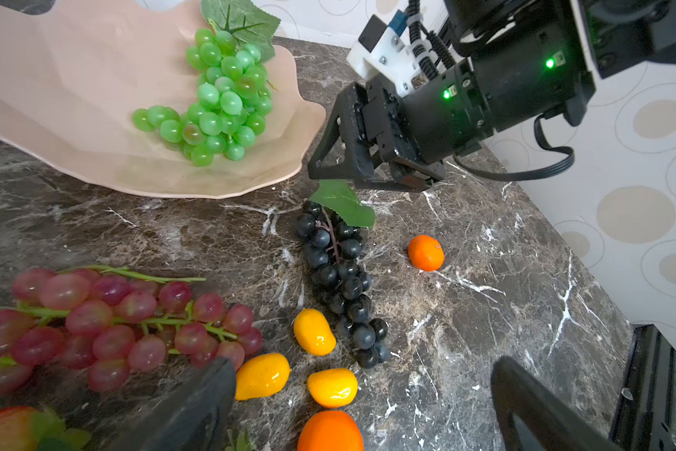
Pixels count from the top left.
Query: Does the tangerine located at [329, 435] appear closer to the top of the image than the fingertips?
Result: no
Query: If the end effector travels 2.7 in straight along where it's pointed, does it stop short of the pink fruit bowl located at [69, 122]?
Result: yes
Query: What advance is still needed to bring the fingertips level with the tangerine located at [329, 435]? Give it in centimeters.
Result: about 3.7 cm
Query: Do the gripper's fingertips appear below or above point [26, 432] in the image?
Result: above
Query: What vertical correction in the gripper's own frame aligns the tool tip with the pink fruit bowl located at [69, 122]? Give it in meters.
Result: 0.060 m up
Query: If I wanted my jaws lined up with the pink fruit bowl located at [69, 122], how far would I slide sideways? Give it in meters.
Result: 0.230 m to the left
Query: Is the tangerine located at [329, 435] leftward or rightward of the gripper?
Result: left
